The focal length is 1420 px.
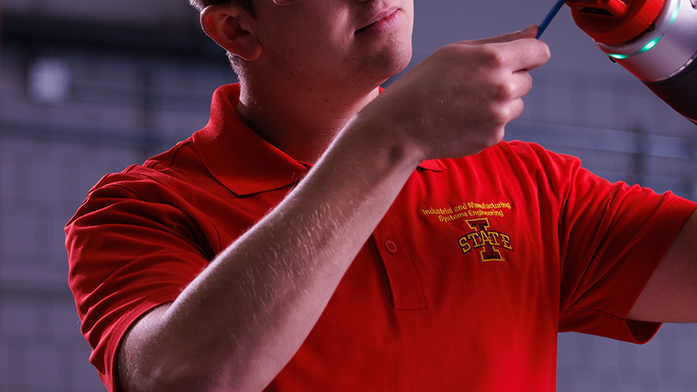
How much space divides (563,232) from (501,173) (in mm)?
86

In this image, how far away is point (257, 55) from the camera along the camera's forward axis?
1.42 m

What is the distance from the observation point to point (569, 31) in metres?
6.42

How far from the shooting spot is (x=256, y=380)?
105cm

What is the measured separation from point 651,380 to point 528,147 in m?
5.12

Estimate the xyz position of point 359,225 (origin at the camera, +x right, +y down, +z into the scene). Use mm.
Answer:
(8, 22, 1051)

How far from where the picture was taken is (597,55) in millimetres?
6573

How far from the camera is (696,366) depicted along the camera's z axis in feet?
21.2

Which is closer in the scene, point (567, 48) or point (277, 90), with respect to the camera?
point (277, 90)

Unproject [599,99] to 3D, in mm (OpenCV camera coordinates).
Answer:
(1134, -439, 6459)

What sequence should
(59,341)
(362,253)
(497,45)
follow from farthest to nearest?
(59,341)
(362,253)
(497,45)

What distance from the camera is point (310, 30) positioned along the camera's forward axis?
1.35m

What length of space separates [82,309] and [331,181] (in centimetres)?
31

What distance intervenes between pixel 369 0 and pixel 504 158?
23 cm

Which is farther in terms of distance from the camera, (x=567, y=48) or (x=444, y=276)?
(x=567, y=48)

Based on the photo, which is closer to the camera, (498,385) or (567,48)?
(498,385)

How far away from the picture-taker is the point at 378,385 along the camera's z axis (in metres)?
1.20

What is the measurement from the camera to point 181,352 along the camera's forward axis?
1046 millimetres

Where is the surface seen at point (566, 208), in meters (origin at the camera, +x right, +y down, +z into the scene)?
(0.22, 0.01, 1.42)

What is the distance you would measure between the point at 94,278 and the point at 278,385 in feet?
0.63

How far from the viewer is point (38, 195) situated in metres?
5.43

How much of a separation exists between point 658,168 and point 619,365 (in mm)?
918

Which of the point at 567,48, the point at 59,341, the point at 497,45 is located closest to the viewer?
the point at 497,45
